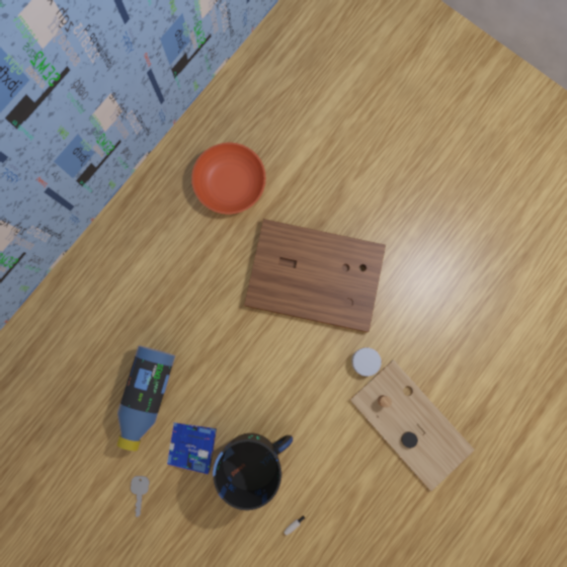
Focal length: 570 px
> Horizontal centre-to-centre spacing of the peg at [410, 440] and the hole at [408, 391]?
68 mm
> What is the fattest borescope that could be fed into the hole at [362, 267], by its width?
12 mm
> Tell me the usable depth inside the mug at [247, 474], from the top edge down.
82 mm
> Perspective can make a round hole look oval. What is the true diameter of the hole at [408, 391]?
15 mm
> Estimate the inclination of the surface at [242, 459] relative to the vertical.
90°
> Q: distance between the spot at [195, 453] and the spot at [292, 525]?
169 mm
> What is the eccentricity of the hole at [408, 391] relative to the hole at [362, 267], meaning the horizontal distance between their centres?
190 mm
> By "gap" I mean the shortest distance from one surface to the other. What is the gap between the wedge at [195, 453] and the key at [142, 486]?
33 mm
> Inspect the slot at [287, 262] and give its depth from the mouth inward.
9 mm
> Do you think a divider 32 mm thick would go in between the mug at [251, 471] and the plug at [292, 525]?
Yes
